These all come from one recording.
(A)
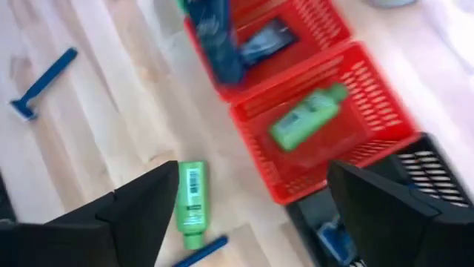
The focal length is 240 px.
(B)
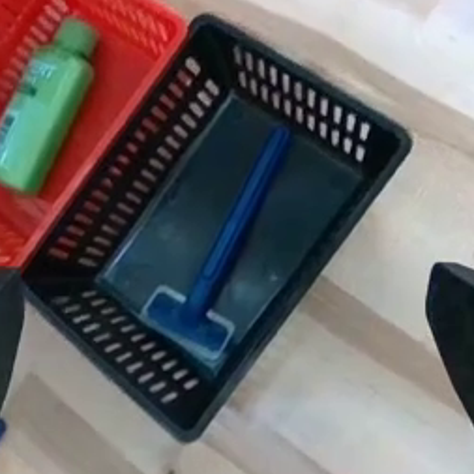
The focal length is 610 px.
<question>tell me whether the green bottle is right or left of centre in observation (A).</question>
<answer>right</answer>
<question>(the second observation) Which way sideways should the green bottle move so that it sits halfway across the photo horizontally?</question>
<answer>right</answer>
